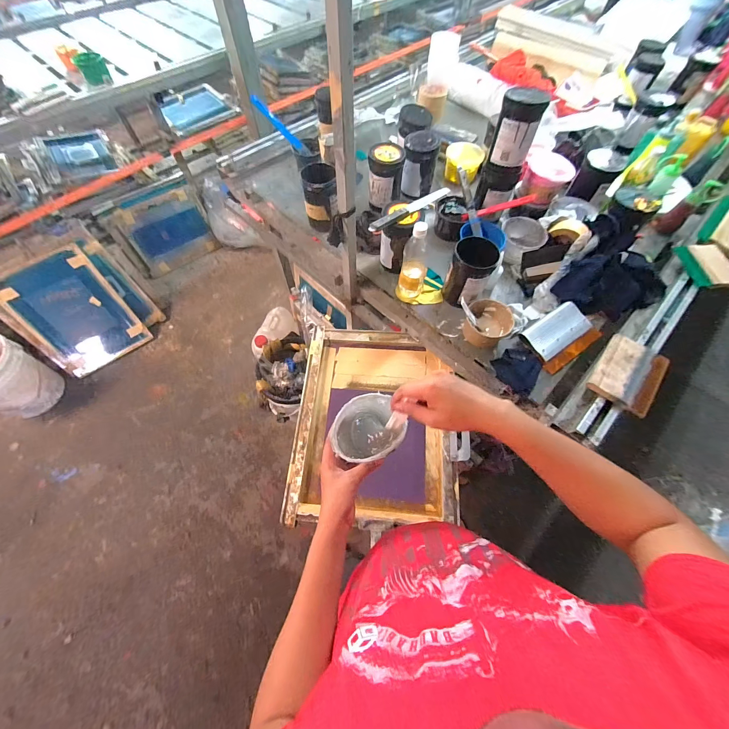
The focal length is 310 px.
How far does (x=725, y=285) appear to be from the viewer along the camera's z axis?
798mm

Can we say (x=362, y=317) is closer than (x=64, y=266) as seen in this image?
Yes

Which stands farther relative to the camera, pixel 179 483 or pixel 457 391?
pixel 179 483

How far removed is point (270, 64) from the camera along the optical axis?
1895 mm

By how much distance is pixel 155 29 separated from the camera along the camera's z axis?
162.9cm

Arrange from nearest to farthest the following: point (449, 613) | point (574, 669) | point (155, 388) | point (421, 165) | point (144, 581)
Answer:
point (574, 669), point (449, 613), point (421, 165), point (144, 581), point (155, 388)

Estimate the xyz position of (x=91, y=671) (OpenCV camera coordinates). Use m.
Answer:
(-0.942, 1.058, 1.076)

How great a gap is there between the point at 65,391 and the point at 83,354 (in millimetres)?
201

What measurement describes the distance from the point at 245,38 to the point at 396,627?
2005mm

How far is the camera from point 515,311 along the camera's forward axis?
0.824 metres

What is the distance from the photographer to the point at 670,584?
0.888 feet

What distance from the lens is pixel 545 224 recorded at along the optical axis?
0.876m

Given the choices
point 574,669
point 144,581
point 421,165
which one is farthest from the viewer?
point 144,581

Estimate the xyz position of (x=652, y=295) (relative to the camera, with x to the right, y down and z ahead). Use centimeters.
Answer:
(75.9, -18.2, 82.3)

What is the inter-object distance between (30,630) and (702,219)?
262.4 centimetres

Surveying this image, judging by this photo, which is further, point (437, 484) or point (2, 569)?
point (2, 569)

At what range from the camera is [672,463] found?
135.2cm

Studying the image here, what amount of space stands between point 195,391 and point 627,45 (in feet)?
8.097

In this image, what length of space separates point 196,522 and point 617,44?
271.1 cm

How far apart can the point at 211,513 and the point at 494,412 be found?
1.378m

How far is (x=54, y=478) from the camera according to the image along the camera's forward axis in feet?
4.478

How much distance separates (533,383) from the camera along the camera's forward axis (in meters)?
0.737

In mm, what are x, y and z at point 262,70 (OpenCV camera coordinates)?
(-623, -1787, 1897)
